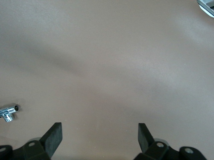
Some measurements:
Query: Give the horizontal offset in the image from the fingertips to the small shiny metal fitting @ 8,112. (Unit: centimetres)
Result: 23.8 centimetres to the left
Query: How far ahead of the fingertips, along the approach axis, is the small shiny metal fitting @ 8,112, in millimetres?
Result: roughly 153 millimetres
